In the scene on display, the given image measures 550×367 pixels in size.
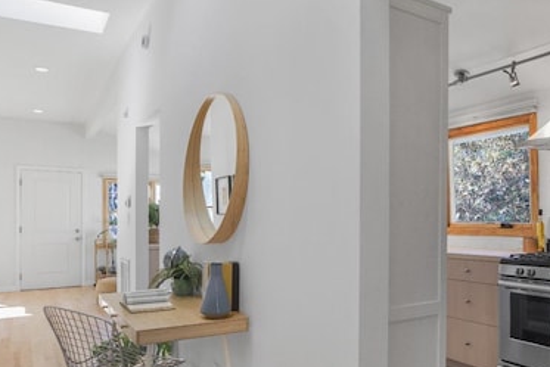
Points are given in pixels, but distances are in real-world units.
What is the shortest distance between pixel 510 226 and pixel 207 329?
3163mm

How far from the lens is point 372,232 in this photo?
61.8 inches

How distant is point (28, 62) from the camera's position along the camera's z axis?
5.70 meters

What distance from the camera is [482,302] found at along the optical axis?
3.51m

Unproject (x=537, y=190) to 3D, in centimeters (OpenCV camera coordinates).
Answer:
(222, 6, 388)

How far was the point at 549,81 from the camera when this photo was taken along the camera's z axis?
3.78 meters

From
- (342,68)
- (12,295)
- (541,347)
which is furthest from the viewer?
(12,295)

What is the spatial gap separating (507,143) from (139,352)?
3.56 metres

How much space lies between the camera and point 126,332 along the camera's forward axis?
7.48 feet

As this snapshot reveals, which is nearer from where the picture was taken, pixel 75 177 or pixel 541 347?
pixel 541 347

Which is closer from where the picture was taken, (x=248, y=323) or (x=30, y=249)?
(x=248, y=323)

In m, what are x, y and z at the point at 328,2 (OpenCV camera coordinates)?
(0.20, -0.66, 1.81)

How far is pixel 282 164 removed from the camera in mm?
2065

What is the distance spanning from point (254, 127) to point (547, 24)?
2114mm

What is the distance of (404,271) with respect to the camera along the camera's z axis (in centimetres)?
176

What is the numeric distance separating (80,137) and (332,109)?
808 centimetres

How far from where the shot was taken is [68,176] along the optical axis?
28.8 feet

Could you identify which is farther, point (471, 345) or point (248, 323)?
point (471, 345)

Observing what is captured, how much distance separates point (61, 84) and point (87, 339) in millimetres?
4958

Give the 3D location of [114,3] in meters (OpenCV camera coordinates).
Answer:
(-1.35, -1.51, 4.33)

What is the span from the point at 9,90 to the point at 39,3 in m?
2.56

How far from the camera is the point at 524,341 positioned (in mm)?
3046

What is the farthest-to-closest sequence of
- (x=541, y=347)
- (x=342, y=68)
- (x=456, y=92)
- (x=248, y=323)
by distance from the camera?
(x=456, y=92) > (x=541, y=347) > (x=248, y=323) > (x=342, y=68)
